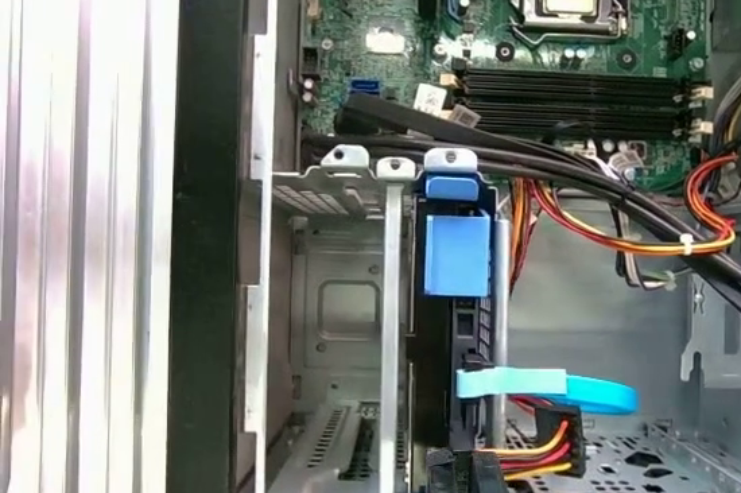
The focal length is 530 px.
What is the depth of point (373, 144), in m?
0.252
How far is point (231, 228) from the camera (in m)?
0.153
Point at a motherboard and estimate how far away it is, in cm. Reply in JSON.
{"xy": [563, 39], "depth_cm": 31.8}
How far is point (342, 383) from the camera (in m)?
0.322
